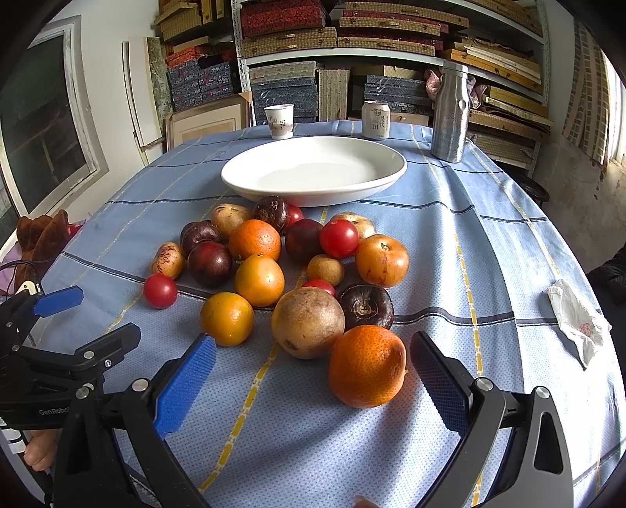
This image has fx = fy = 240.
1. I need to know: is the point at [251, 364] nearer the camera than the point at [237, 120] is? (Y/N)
Y
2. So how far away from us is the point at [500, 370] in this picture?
Approximately 0.12 metres
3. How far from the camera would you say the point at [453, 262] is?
Approximately 0.20 metres
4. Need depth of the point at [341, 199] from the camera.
Approximately 0.24 metres
